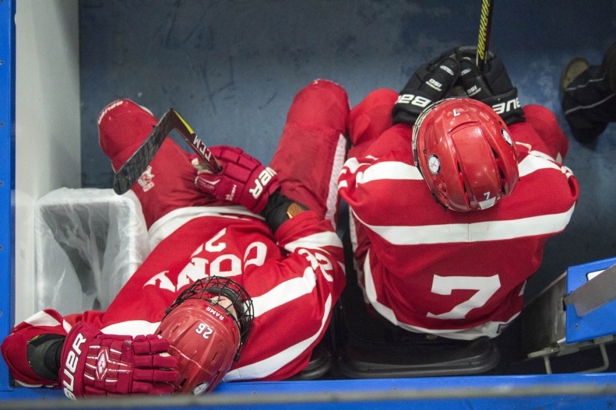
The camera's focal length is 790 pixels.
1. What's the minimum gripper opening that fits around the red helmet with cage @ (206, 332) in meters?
0.20 meters
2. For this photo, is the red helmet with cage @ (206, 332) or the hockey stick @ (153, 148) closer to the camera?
The red helmet with cage
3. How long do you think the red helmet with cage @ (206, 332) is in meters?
0.29 meters
